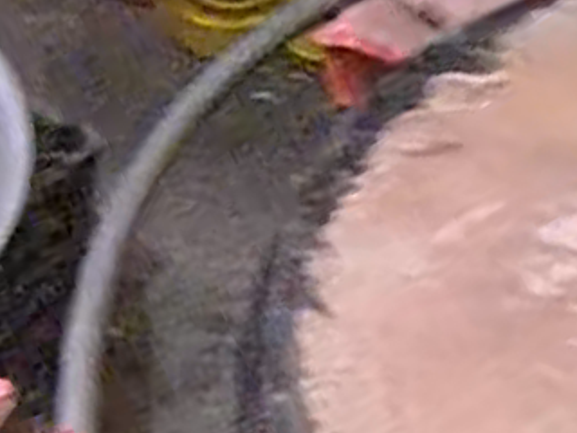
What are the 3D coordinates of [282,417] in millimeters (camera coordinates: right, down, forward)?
(-3, 87, 529)

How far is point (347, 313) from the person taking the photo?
1.844ft

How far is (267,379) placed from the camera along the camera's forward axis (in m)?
0.541

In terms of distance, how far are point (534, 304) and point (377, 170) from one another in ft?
0.325

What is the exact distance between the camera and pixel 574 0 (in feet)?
2.344

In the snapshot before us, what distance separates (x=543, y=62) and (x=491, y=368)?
0.197m

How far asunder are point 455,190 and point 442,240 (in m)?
0.031

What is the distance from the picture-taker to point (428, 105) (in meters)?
0.645

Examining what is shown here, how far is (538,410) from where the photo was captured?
1.805 feet

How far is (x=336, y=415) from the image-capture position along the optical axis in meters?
0.532

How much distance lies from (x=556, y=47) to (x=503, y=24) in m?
0.034

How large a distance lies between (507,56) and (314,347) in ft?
0.743

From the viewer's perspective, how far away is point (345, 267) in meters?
0.575

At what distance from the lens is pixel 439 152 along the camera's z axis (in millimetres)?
623

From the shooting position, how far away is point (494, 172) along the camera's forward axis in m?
0.624

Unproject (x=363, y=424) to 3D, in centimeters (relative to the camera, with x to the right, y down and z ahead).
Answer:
(3.1, 9.0, 53.2)

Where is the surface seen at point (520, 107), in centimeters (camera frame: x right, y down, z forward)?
(11.9, -5.7, 65.0)
